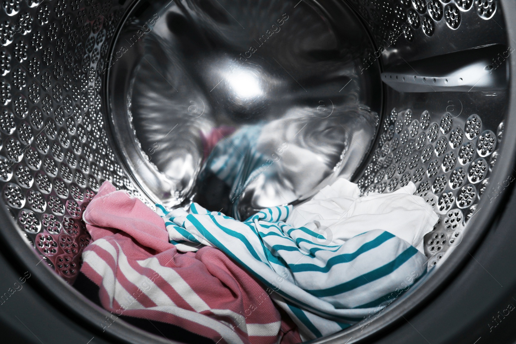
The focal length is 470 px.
> Please report the distance between the lens and the white cloth at [365, 213]. [mm]
approx. 461 mm
> Find the distance between the folded fabric at [313, 258] and the camera. [mm]
approx. 412 mm
> The spot at pixel [393, 182]: less than 210 mm from camera? (Y/N)
N
> So how far is the folded fabric at [313, 258] from the spot at pixel [393, 182], in mm?
approx. 158 mm
